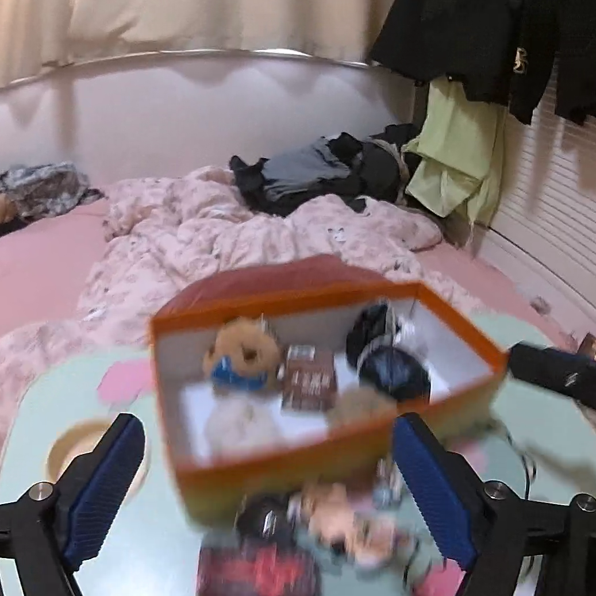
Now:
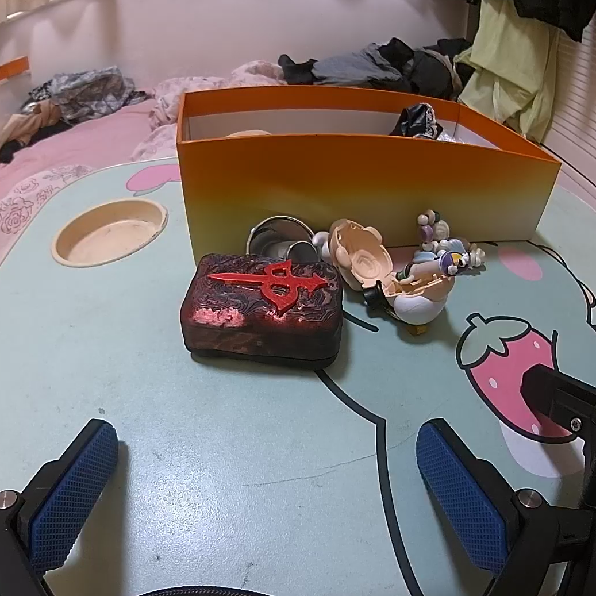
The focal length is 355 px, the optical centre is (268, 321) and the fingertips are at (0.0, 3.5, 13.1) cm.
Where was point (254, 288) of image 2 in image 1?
[248, 578]
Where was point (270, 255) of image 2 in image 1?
[252, 527]
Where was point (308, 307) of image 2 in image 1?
[291, 591]
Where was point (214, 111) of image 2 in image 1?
[181, 328]
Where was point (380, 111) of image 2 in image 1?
[338, 309]
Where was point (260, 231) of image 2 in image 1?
[243, 511]
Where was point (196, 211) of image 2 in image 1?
[188, 501]
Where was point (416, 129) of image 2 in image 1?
[376, 335]
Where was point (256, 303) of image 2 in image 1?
[252, 591]
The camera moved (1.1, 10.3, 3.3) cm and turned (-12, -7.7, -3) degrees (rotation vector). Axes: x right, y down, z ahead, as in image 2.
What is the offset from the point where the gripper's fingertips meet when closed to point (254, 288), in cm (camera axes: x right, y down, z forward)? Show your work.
Match in image 1: (248, 578)
Lens distortion: too large to triangulate
Estimated depth: about 12.4 cm
Right of the camera = (x - centre x) * depth / focal length = (254 - 268) * 12.4 / 355 = -0.5 cm
Down from the camera = (y - centre y) * depth / focal length = (288 - 321) * 12.4 / 355 = -1.2 cm
Offset = (right, down, depth) - fingertips = (-0.5, -1.2, 12.4) - (0.0, 3.5, 13.1) = (-0.5, -4.7, -0.7) cm
Between the fingers? no
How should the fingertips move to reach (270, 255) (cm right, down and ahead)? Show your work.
Match in image 1: (252, 527)
Lens distortion: too large to triangulate
Estimated depth: about 15.7 cm
Right of the camera = (x - centre x) * depth / focal length = (270 - 268) * 15.7 / 355 = 0.1 cm
Down from the camera = (y - centre y) * depth / focal length = (255 - 321) * 15.7 / 355 = -2.9 cm
Offset = (right, down, depth) - fingertips = (0.1, -2.9, 15.7) - (0.0, 3.5, 13.1) = (0.1, -6.4, 2.6) cm
Between the fingers? no
